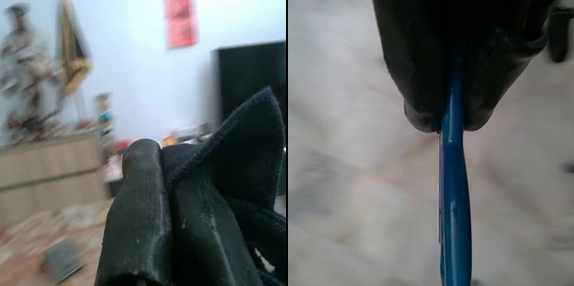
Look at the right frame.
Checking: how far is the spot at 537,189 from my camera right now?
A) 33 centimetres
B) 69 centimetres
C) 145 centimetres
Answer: B
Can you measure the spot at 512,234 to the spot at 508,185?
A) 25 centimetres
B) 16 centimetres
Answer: B
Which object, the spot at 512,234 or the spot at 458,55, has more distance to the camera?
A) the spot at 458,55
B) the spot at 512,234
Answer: B
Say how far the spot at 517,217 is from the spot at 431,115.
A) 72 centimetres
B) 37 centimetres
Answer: A
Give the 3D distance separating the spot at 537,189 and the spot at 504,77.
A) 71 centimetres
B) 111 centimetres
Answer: A
